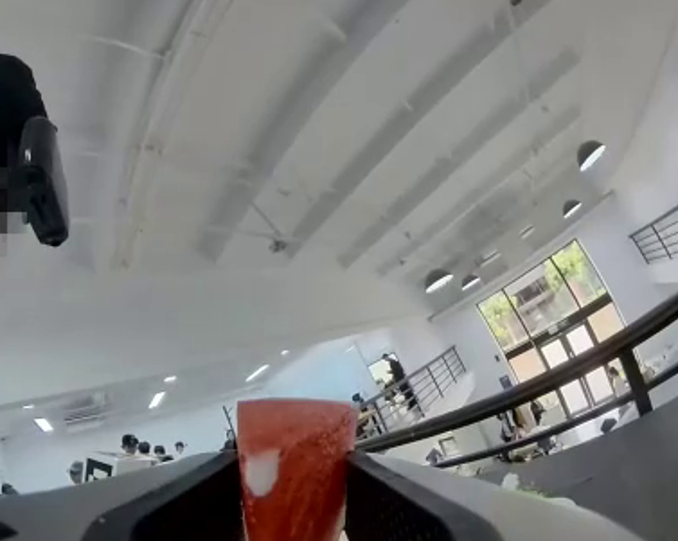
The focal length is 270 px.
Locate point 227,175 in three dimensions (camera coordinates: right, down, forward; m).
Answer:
(-0.907, -0.834, 2.174)

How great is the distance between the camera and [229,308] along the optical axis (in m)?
2.68

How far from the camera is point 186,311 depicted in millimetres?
2325

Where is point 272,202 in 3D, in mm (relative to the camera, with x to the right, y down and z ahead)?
(-649, -699, 2695)

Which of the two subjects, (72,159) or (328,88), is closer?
(72,159)

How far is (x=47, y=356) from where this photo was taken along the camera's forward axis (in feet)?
4.18

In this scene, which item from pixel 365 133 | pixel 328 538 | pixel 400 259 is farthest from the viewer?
pixel 400 259

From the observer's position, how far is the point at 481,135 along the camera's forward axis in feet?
10.11

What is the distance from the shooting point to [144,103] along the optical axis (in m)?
1.33

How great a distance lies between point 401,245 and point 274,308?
2340 mm

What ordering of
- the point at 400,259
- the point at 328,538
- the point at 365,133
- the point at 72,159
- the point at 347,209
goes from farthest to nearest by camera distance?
1. the point at 400,259
2. the point at 347,209
3. the point at 365,133
4. the point at 72,159
5. the point at 328,538

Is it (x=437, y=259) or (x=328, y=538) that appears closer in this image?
(x=328, y=538)

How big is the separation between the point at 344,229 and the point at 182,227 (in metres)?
2.00

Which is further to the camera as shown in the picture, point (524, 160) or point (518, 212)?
point (518, 212)

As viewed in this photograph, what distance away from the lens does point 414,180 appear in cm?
341.6

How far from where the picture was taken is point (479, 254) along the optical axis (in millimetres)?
5057

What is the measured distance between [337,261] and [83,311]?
3.34 metres

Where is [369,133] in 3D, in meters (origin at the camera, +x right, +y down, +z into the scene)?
(0.313, -1.314, 2.602)

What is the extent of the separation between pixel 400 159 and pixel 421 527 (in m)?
3.31

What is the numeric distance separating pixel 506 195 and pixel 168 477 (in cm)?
511.4

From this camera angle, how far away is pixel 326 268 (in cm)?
411.0

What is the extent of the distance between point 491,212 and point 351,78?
346.1 centimetres

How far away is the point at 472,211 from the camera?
13.828 feet
